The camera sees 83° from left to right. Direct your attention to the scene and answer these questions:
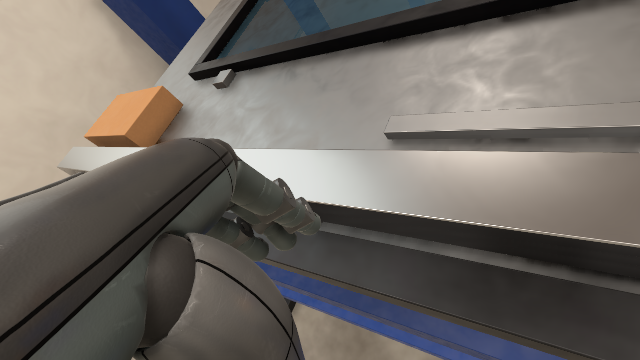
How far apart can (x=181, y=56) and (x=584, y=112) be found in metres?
1.19

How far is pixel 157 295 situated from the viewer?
78 millimetres

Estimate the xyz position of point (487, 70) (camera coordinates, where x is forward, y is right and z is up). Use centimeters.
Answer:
(46.3, 21.4, 14.0)

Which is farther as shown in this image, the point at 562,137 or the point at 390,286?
the point at 562,137

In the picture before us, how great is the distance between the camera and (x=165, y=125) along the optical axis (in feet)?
3.03

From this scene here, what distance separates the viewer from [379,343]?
1.20 metres

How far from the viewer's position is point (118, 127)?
2.961 feet

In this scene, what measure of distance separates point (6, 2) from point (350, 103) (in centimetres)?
399.9

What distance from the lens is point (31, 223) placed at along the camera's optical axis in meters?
0.07

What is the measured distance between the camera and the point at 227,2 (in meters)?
1.30

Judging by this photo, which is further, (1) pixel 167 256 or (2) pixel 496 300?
(2) pixel 496 300

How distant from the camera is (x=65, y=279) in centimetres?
6.0

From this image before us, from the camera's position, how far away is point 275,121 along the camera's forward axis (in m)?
0.67

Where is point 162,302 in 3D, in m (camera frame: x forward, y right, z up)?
(0.078, -0.034, -0.026)

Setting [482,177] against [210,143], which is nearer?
[210,143]

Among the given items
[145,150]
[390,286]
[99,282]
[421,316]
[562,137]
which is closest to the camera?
[99,282]

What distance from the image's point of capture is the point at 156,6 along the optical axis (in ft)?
11.80

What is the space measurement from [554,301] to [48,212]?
1.002 feet

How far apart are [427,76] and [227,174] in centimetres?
45.7

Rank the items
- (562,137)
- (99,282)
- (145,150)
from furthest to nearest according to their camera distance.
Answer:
(562,137)
(145,150)
(99,282)

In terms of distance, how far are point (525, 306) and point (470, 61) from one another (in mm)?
338

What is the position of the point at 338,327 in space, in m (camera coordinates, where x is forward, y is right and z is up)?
(1.306, 0.067, -0.532)

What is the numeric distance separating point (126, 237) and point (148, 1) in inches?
165.74
